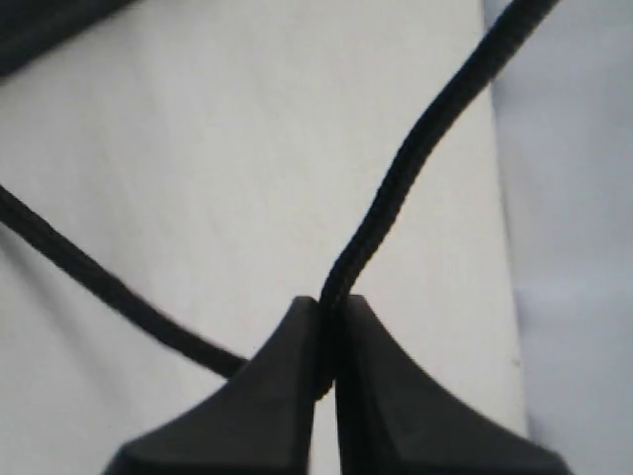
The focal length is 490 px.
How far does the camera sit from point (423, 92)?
32.3 centimetres

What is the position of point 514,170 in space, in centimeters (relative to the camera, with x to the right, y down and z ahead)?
(16.6, -3.9, 40.8)

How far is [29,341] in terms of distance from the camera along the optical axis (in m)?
0.142

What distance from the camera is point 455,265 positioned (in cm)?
36.4

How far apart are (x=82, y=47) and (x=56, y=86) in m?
0.016

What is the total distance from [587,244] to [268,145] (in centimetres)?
30.4

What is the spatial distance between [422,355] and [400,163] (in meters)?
0.248

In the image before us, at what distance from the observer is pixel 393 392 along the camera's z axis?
74 millimetres

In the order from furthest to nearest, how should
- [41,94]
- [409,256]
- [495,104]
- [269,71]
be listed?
[495,104], [409,256], [269,71], [41,94]

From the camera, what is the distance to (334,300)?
0.112 metres

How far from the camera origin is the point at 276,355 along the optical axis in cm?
8.5

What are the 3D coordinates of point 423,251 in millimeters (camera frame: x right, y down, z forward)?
(73, 23, 326)

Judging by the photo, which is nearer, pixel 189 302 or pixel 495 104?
pixel 189 302

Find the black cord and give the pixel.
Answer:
[396,188]

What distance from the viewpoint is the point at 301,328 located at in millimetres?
96

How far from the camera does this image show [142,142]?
0.168 m

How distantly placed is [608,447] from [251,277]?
1.407 ft

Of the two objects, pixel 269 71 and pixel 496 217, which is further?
pixel 496 217
